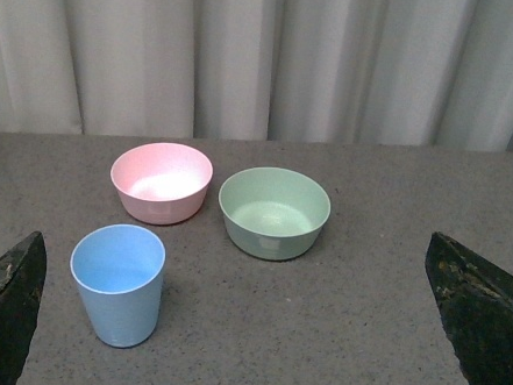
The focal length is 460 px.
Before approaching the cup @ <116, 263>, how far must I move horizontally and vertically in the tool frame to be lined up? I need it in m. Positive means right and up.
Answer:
(-0.073, -0.233)
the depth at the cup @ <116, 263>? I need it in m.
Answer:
0.414
